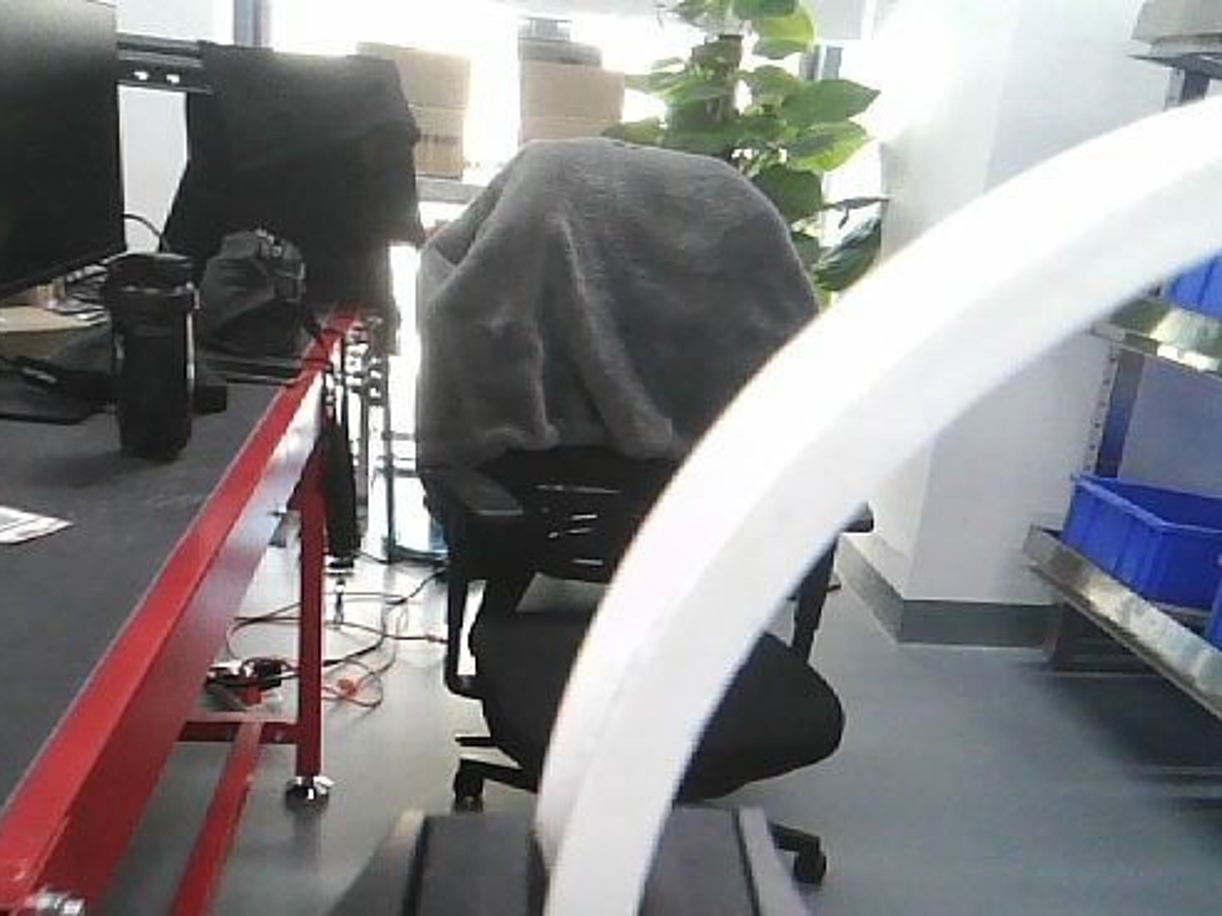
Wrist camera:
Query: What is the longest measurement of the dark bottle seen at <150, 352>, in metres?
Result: ~0.21 m
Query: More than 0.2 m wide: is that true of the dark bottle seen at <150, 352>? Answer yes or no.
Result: No
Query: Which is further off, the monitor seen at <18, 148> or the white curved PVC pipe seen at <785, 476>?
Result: The monitor
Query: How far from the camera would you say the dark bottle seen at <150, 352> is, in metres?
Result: ~1.23 m
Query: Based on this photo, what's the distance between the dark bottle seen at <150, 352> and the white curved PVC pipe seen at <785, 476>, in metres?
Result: ~1.24 m
